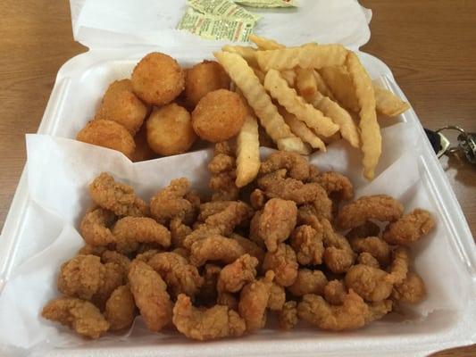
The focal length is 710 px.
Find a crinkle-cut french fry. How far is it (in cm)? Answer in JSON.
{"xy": [365, 115], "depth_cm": 41.0}
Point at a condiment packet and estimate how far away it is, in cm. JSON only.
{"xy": [216, 26], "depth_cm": 54.6}
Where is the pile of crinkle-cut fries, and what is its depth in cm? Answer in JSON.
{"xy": [307, 99], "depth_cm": 42.6}
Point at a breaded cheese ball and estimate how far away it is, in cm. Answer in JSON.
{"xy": [108, 136], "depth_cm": 41.8}
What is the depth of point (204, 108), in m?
0.423
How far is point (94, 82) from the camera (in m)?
0.472
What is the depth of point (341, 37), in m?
0.521
